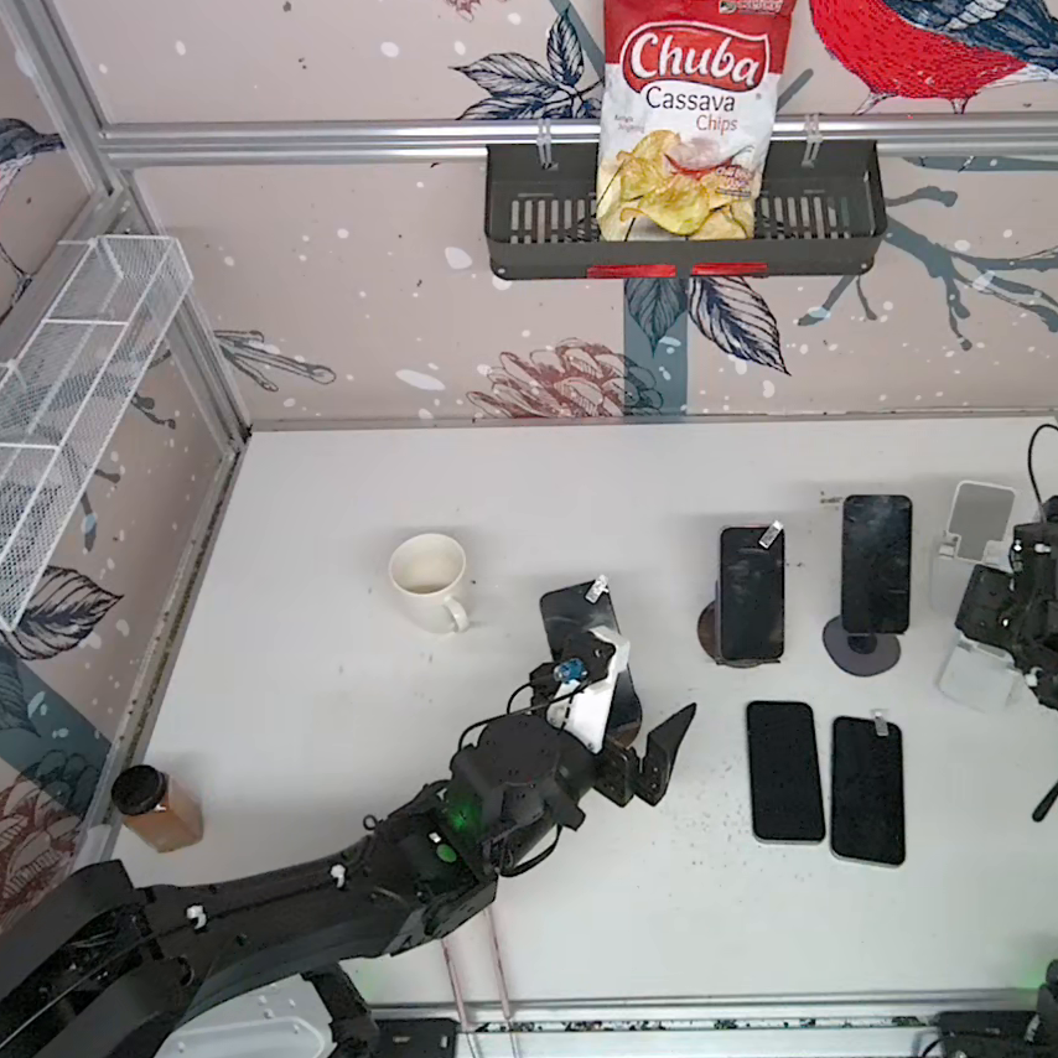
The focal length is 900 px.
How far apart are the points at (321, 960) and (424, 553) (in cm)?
48.3
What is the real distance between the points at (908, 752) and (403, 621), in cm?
56.4
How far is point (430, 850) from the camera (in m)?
0.632
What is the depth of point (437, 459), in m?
1.256
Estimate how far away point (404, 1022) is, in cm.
76.3
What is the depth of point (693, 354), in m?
1.213
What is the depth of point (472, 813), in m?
0.606
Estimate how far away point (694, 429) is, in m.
1.265
